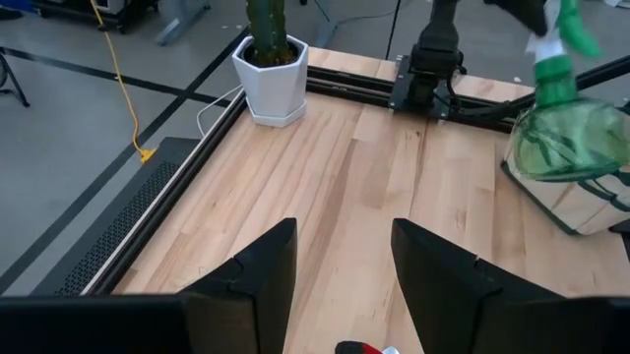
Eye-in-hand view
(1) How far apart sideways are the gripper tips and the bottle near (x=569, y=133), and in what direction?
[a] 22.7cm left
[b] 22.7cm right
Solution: b
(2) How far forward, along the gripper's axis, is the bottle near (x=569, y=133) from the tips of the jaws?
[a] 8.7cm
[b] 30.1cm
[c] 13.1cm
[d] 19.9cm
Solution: d
